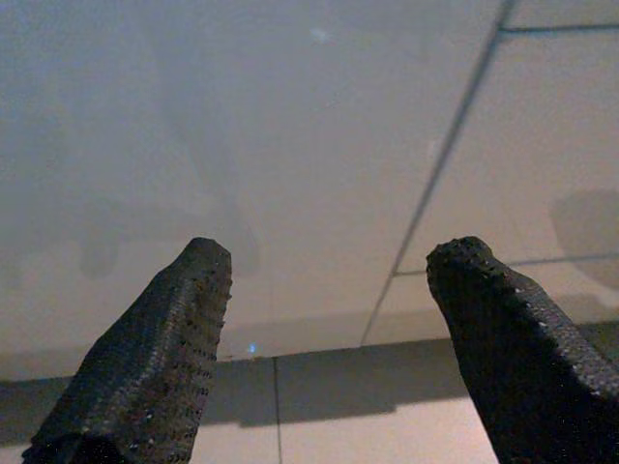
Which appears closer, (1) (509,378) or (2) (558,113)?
(1) (509,378)

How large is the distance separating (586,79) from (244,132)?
0.212 m

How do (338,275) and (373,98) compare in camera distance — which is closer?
(373,98)

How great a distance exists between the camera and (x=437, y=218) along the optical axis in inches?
13.54

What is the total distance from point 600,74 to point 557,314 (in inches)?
9.38

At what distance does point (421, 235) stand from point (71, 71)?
29.6 centimetres

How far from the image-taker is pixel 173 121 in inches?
8.87

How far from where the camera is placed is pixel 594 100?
9.76 inches

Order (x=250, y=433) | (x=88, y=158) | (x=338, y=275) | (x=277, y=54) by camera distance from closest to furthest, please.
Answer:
(x=277, y=54), (x=88, y=158), (x=338, y=275), (x=250, y=433)

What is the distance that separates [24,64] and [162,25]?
73mm

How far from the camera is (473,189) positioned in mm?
316

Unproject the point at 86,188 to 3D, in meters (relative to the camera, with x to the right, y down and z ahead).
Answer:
(-0.154, -0.025, 0.264)

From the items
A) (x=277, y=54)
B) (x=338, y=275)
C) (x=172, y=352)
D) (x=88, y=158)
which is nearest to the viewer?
(x=172, y=352)

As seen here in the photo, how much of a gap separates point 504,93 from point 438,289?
0.192 metres

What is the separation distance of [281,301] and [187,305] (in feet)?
1.278

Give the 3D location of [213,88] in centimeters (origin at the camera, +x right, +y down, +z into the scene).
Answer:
(-5.2, -7.5, 21.0)

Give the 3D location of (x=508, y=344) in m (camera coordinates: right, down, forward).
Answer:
(0.036, 0.022, 0.070)

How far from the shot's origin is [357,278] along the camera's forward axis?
1.394 ft

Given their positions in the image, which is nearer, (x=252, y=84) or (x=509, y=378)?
(x=509, y=378)

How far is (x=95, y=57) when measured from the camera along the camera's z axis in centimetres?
18.8

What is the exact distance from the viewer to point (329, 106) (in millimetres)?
231

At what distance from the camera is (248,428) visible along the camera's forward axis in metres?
0.655

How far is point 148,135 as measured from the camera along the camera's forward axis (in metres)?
0.232
